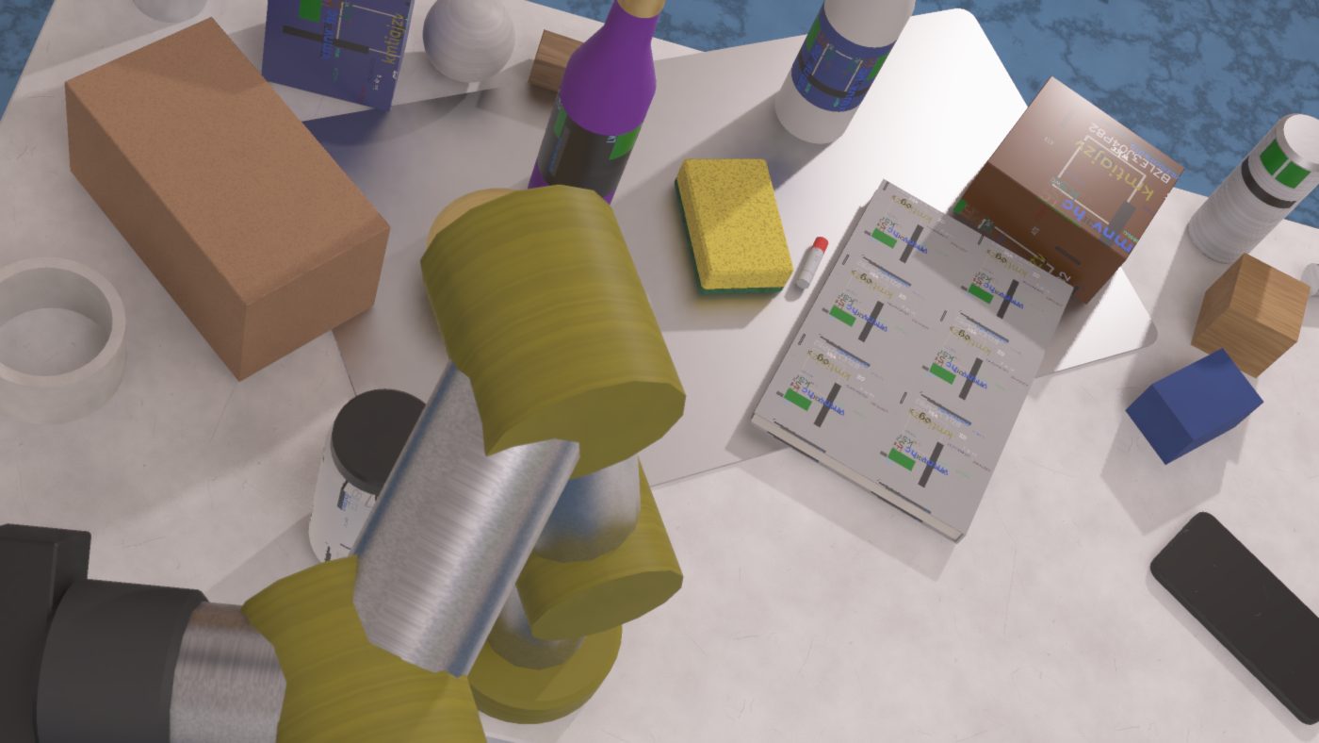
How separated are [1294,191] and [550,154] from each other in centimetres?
55.9

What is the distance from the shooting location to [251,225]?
3.401ft

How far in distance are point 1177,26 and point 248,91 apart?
5.829 ft

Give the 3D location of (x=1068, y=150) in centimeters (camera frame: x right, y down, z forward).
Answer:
(30.8, -16.6, 128.6)

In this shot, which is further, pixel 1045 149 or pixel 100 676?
pixel 1045 149

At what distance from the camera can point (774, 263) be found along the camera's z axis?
3.965 feet

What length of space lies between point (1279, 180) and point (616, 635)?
0.618m

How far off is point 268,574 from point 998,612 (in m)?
0.481

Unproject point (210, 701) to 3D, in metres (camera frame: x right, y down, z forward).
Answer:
(-0.174, 0.128, 0.663)

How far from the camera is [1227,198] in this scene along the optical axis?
51.81 inches

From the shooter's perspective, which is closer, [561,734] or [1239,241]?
[561,734]

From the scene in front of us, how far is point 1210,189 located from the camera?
2355 mm

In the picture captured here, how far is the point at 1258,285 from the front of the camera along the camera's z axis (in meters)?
1.282

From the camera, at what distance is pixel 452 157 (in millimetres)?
1218

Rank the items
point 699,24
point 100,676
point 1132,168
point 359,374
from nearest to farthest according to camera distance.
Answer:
point 100,676 < point 359,374 < point 1132,168 < point 699,24

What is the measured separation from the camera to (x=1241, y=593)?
1200 millimetres

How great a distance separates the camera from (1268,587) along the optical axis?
3.966ft
